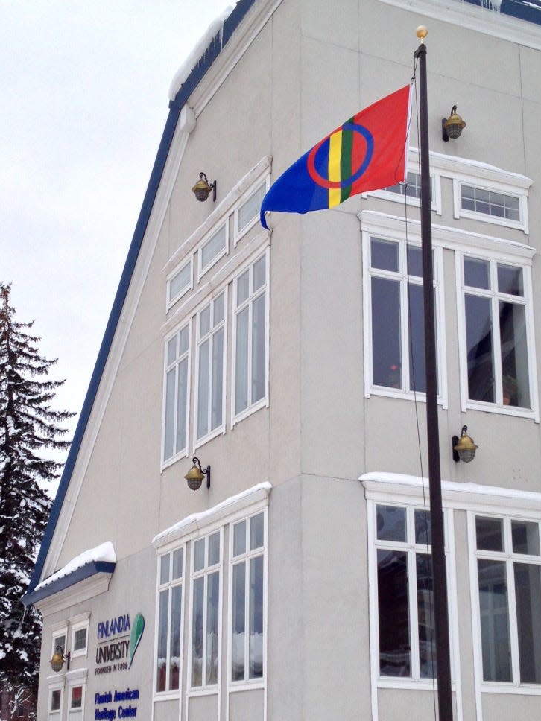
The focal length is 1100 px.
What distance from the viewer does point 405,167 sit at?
1237 centimetres

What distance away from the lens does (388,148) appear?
38.4 feet

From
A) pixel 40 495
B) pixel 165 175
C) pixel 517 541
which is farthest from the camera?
pixel 40 495

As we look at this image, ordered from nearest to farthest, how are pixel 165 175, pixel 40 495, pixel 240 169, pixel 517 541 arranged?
pixel 517 541 → pixel 240 169 → pixel 165 175 → pixel 40 495

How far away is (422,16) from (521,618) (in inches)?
344

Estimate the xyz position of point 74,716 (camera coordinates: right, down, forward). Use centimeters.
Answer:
(-384, 699, 2104)

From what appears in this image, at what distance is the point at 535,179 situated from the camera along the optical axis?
16.3m

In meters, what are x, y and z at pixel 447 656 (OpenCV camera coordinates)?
(1.47, 2.46, 9.00)

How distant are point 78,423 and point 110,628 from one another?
5.17 meters

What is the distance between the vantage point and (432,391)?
33.3 ft

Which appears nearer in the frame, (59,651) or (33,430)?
(59,651)

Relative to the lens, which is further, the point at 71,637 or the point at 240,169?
the point at 71,637

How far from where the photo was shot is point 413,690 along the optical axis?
12.8 meters

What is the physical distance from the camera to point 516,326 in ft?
50.8

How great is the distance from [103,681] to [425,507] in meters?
8.61

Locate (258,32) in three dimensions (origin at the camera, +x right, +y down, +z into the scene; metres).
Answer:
(-0.18, -4.93, 16.89)

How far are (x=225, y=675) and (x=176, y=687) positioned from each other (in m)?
2.03

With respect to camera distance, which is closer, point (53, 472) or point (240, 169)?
point (240, 169)

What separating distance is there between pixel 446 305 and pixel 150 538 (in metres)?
6.67

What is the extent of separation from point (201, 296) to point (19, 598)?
19941mm

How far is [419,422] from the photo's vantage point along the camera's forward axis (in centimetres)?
1417

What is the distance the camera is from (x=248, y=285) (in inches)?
632

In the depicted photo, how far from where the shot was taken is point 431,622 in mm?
13160
